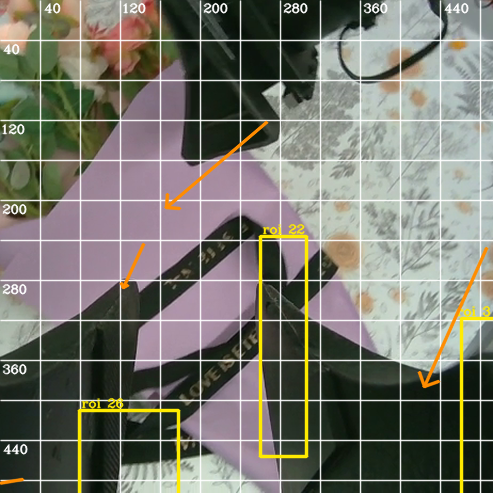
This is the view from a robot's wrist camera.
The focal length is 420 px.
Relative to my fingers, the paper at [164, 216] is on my left.
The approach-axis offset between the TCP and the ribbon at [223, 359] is sixty-four millimetres.
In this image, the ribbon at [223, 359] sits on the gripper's right.
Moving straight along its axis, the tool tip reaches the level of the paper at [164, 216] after one hundred eighty millimetres.
